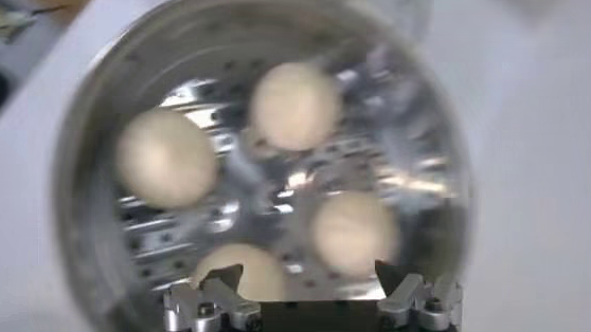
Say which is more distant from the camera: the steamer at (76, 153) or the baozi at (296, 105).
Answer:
the baozi
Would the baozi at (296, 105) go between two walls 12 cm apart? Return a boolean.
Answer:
true
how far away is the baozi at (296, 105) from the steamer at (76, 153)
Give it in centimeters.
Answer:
approximately 15.8 cm
